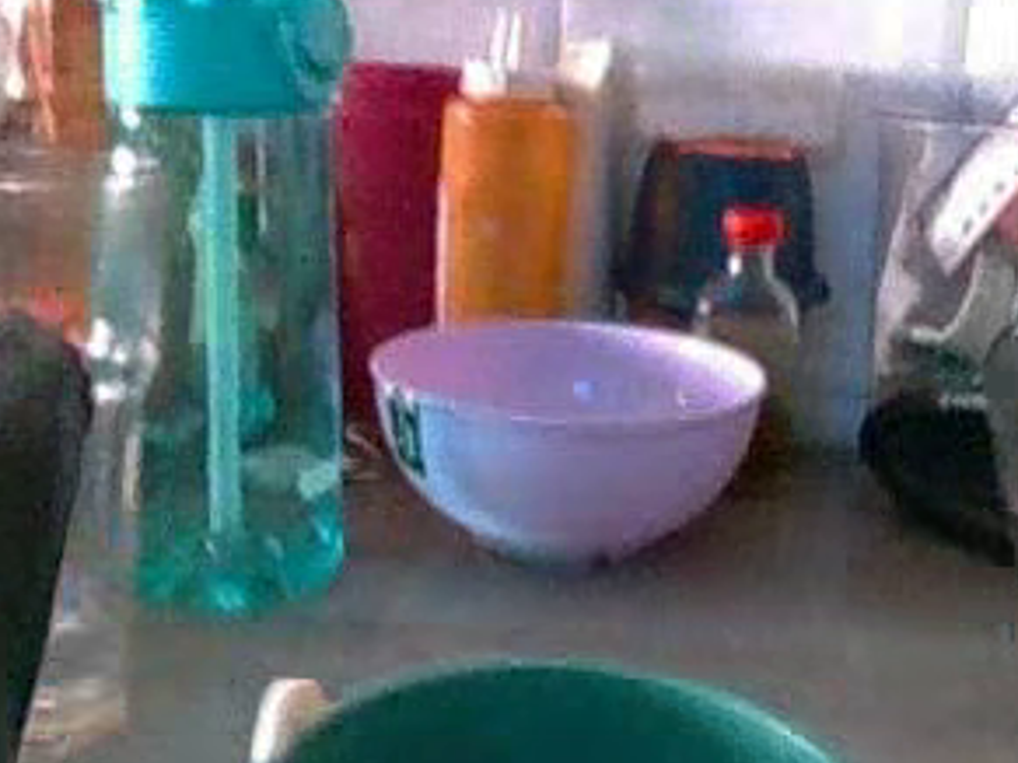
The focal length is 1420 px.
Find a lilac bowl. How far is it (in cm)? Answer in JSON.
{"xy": [568, 439], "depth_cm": 45.8}
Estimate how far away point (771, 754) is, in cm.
21.3
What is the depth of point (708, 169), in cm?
60.5
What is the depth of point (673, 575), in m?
0.50
